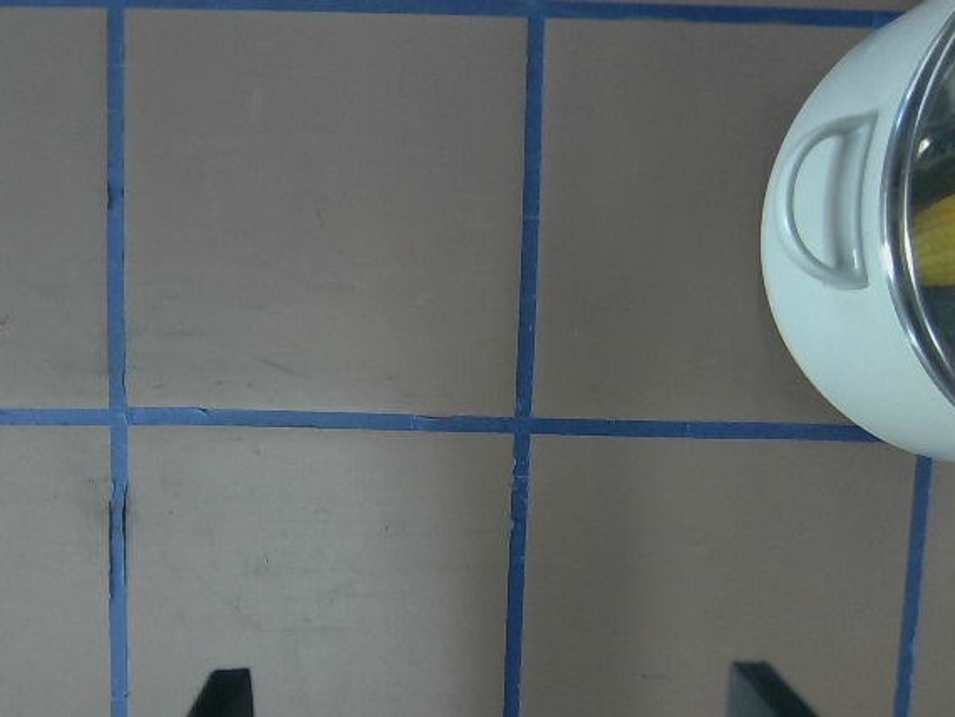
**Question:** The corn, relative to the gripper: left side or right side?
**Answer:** right

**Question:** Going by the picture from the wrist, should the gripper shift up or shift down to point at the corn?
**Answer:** Up, as the camera sees it.

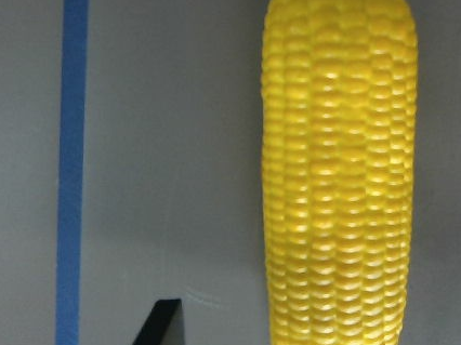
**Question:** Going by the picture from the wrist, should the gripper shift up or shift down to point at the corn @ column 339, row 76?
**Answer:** Up, as the camera sees it.

